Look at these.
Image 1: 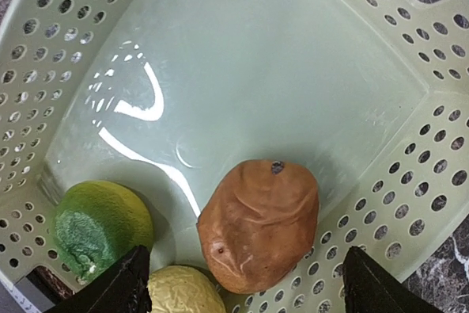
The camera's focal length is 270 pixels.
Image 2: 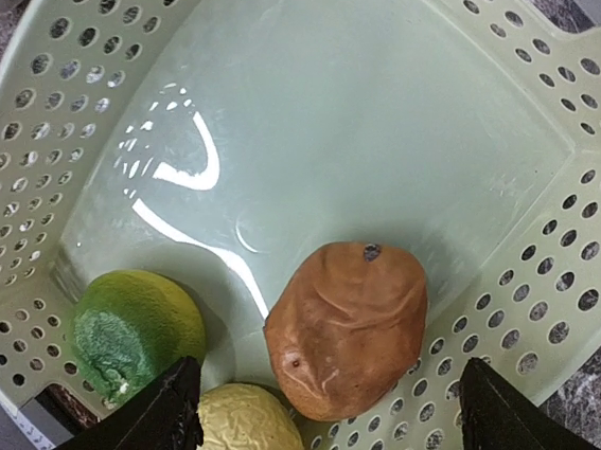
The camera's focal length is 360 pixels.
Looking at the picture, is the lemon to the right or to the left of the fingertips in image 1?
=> Left.
